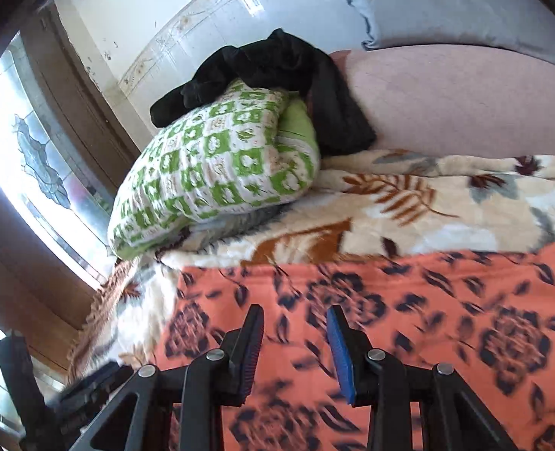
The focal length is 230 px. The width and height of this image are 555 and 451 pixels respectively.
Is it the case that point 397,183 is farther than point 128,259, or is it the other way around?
point 128,259

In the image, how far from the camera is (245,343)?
0.266ft

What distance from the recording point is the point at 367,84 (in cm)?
31.0

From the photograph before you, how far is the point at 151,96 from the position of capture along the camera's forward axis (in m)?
0.789

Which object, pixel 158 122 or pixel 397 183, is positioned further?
pixel 158 122

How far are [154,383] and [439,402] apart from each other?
9.0cm

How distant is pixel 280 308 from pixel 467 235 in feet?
0.750

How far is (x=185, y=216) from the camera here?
40.1cm

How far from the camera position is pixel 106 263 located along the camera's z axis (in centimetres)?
79.4

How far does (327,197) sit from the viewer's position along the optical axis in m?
0.356

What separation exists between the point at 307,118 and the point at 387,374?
403 mm

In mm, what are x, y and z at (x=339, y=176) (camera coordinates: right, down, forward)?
(99, -81, 363)

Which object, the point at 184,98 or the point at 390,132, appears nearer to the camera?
the point at 390,132

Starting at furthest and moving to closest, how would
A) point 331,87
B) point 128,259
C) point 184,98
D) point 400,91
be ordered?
point 128,259
point 184,98
point 331,87
point 400,91

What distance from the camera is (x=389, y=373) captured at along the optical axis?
2.24 inches

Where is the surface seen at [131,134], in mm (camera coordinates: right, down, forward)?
(-681, -439, 878)

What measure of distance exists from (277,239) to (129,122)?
40.02 inches

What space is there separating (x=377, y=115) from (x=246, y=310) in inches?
13.08

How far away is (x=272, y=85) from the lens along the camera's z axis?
38.2cm

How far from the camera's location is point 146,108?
2.781 ft

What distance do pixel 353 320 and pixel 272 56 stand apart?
43.3 cm

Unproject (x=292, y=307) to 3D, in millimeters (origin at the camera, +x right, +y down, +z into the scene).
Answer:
(15, 82, 225)

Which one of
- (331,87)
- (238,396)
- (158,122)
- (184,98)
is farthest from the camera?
(158,122)
